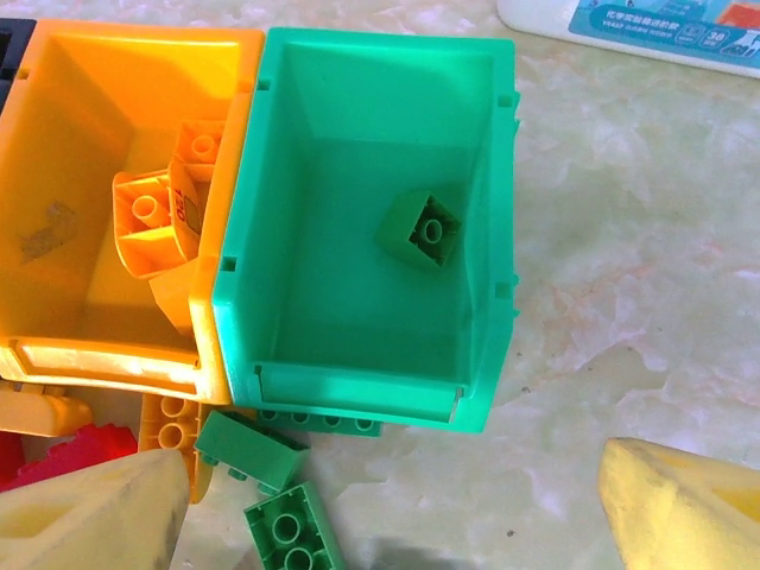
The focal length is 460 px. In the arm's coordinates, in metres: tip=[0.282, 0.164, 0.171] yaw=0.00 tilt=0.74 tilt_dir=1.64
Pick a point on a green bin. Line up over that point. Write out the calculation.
Green bin: at (356, 391)
Going straight down, the gripper lands at: (412, 444)
Error right in the picture ≈ -0.024 m
Error up in the picture ≈ 0.025 m
Picture right, in the arm's axes = (cos(yaw), sin(yaw)) = (cos(0.00), sin(0.00)) = (1.000, 0.000)
Picture up, in the arm's axes = (-sin(yaw), cos(yaw)) = (0.000, 1.000)
Move = error right × picture right + error up × picture up = -0.024 × (1.000, 0.000) + 0.025 × (0.000, 1.000) = (-0.024, 0.025) m
New position = tip + move = (0.282, 0.164) + (-0.024, 0.025) = (0.258, 0.189) m
Length of the move = √((-0.024)² + 0.025²) = 0.035 m
Lined up before the move (within 0.02 m)? 0.035 ≥ 0.02, so no
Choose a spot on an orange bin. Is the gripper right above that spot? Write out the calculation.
Orange bin: at (71, 107)
Going straight down, the gripper lands at: (412, 444)
Error right in the picture ≈ -0.177 m
Error up in the picture ≈ 0.178 m
Picture right, in the arm's axes = (cos(yaw), sin(yaw)) = (cos(0.00), sin(0.00)) = (1.000, 0.000)
Picture up, in the arm's axes = (-sin(yaw), cos(yaw)) = (0.000, 1.000)
Move = error right × picture right + error up × picture up = -0.177 × (1.000, 0.000) + 0.178 × (0.000, 1.000) = (-0.177, 0.178) m
New position = tip + move = (0.282, 0.164) + (-0.177, 0.178) = (0.105, 0.342) m
Length of the move = √((-0.177)² + 0.178²) = 0.251 m
Lined up (within 0.02 m)? 0.251 ≥ 0.02, so no
